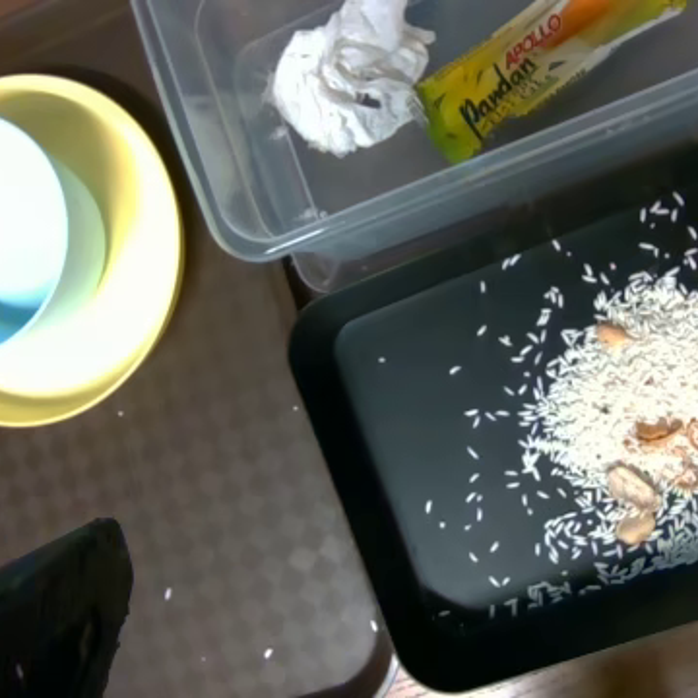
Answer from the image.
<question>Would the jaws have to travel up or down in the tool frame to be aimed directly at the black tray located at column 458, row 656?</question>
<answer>Down</answer>
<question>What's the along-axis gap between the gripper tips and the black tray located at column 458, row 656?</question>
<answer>~13.8 cm</answer>
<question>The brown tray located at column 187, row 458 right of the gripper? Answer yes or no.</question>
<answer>No</answer>
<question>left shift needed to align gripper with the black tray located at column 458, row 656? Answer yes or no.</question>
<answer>No</answer>
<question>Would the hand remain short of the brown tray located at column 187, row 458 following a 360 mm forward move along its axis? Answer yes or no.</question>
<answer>No</answer>
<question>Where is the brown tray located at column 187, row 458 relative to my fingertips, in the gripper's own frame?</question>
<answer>Left: 13.2 cm, then down: 12.2 cm, then forward: 20.6 cm</answer>
